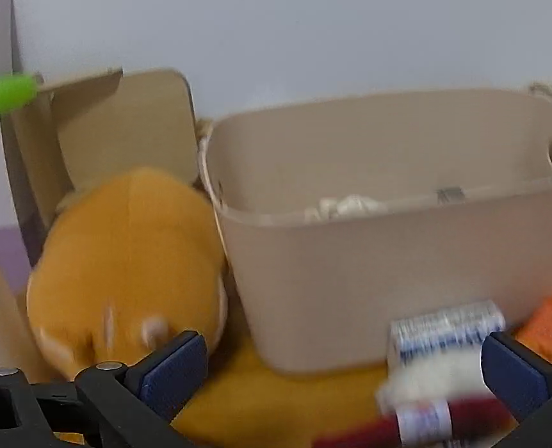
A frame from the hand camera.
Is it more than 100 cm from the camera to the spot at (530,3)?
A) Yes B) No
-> B)
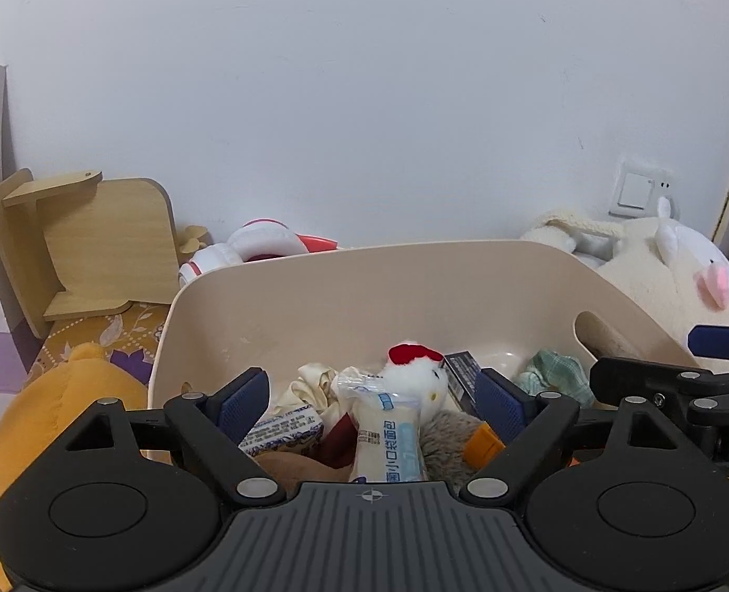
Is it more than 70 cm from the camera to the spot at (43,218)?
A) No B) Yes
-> A)
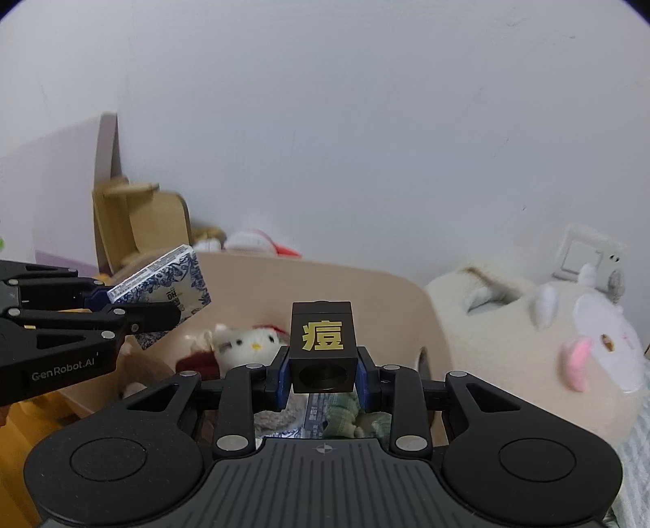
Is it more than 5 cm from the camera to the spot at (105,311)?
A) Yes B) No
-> A)
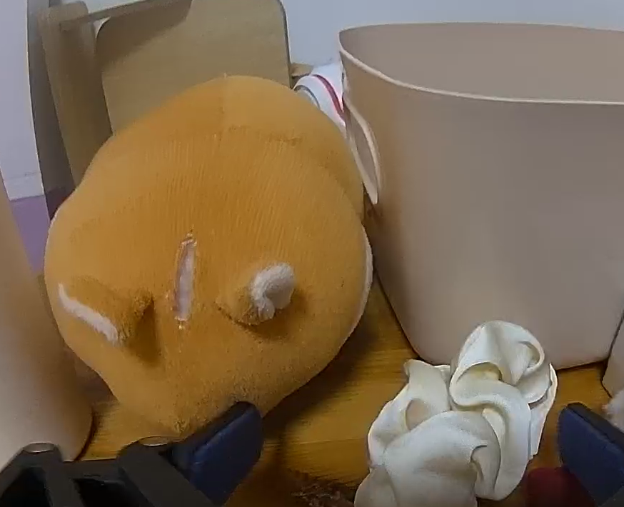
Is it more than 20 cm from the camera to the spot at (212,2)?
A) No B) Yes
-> B)
